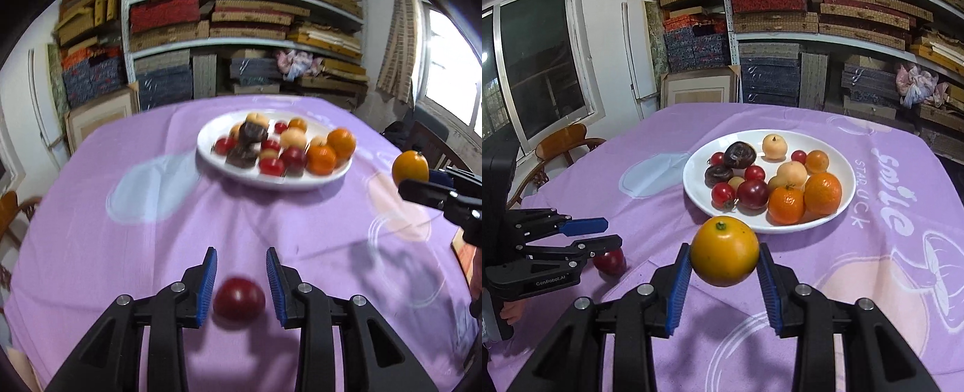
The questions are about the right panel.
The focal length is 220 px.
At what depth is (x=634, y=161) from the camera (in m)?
0.45

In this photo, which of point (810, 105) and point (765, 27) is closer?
point (765, 27)

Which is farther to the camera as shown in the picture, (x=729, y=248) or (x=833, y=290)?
(x=833, y=290)

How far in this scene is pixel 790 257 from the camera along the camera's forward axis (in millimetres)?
225

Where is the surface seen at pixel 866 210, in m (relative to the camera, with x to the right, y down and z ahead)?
(0.207, 0.021, 0.259)

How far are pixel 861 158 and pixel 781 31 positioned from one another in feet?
3.54

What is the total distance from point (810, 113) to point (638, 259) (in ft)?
2.01

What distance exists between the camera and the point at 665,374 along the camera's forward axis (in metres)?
0.14

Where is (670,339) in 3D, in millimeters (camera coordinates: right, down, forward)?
(-51, 136, 166)

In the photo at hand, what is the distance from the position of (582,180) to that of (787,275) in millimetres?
503

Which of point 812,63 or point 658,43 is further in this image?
point 658,43

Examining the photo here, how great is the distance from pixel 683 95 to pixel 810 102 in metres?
0.90

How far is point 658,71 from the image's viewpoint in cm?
147.6

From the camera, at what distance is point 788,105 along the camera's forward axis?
1.29m

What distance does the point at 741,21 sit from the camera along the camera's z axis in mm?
1014

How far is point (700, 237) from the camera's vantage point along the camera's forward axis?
0.344 ft

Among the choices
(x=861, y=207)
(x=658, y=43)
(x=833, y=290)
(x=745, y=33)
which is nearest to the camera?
(x=833, y=290)

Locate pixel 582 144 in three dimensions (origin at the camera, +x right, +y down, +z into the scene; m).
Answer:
(-0.754, -0.279, 0.947)

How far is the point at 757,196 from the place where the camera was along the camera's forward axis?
0.26 meters

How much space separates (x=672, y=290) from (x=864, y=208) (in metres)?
0.29

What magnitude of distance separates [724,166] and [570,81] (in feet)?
5.05

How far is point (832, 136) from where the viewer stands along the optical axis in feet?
1.48

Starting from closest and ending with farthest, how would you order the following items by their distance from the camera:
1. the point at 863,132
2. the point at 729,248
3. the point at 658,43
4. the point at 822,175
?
the point at 729,248, the point at 822,175, the point at 863,132, the point at 658,43
